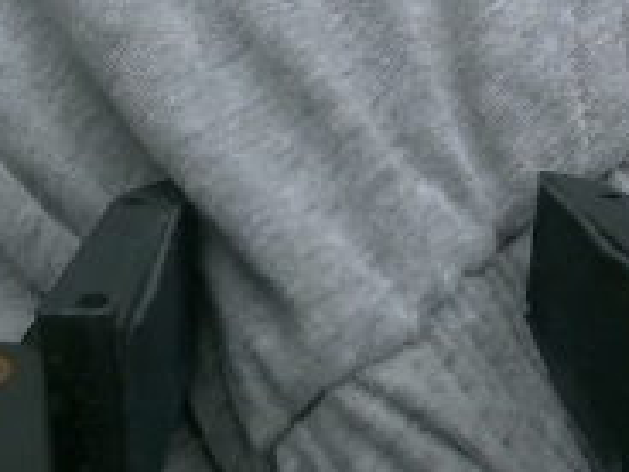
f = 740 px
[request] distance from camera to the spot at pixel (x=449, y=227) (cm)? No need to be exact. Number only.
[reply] 9
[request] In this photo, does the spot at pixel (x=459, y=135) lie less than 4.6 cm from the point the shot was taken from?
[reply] nope
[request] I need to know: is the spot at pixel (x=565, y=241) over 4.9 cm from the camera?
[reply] yep
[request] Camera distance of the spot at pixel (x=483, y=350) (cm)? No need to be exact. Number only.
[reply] 9
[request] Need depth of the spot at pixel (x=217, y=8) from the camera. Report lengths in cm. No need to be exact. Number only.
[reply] 9
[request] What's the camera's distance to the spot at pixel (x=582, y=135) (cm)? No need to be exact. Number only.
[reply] 10
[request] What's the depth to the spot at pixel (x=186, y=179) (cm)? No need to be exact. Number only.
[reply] 9
